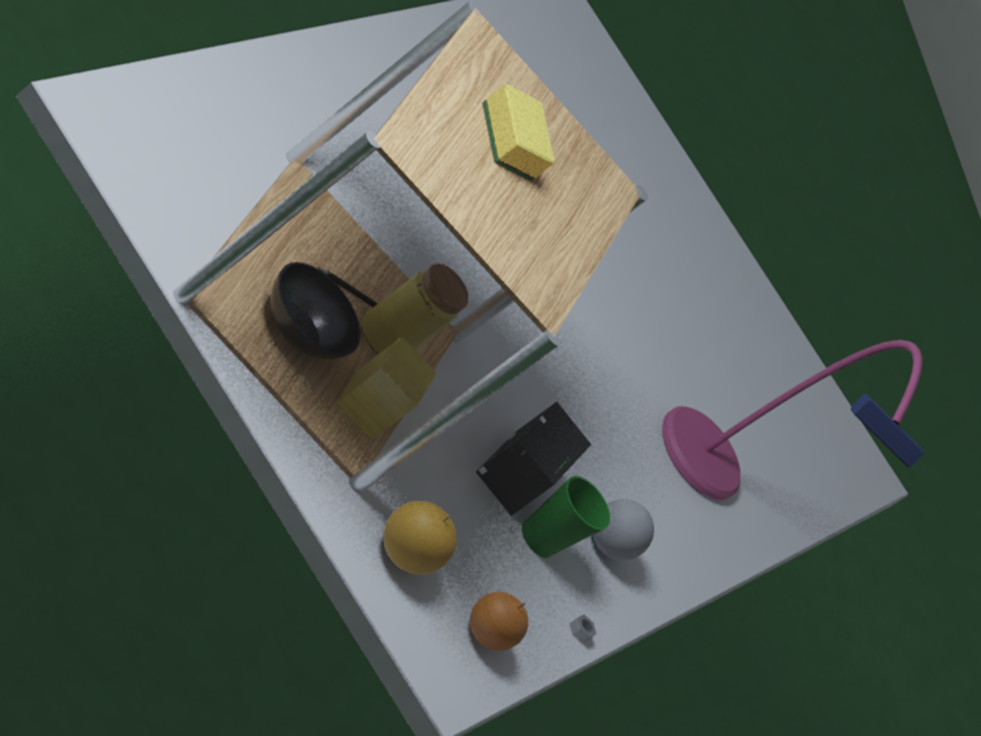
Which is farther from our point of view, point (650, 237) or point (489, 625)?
point (650, 237)

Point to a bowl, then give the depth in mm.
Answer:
(313,312), 4014 mm

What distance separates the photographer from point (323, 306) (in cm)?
401.8

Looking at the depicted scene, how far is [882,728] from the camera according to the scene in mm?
6178

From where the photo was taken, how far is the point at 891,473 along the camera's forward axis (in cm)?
480.8

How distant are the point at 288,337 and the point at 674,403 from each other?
0.722m

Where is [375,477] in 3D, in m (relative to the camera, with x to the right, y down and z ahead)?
(-0.122, 0.116, 3.899)

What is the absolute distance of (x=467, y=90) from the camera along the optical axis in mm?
3916

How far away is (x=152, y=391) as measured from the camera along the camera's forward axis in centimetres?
522.4

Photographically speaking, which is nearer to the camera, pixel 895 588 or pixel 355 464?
pixel 355 464

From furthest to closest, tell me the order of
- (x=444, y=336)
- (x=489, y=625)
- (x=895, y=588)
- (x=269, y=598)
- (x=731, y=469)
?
(x=895, y=588), (x=269, y=598), (x=731, y=469), (x=444, y=336), (x=489, y=625)

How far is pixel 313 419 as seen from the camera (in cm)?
391.9

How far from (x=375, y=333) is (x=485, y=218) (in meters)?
0.311

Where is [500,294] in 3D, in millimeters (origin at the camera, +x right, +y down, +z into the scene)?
(11, -83, 4172)

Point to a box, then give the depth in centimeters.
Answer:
[534,458], 406.8 centimeters

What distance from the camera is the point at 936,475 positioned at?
681.5 cm

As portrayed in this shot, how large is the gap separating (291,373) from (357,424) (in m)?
0.094

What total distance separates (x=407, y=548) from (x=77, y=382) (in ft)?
4.451

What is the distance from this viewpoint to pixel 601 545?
13.697 ft
